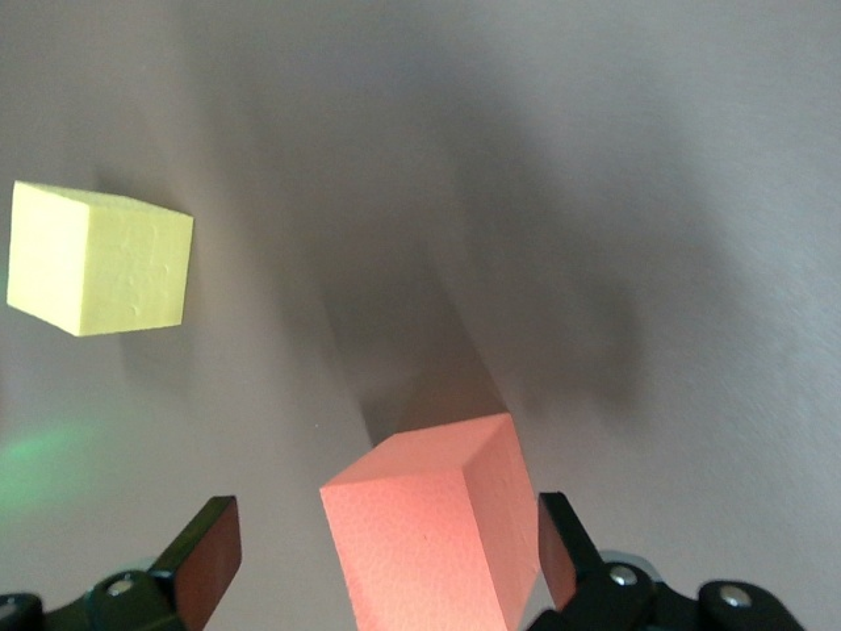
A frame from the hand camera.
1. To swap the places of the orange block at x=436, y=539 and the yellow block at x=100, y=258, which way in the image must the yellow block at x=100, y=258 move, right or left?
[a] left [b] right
[b] right
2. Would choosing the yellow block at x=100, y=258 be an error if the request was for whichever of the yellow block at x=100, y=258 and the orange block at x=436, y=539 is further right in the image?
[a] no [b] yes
[b] yes
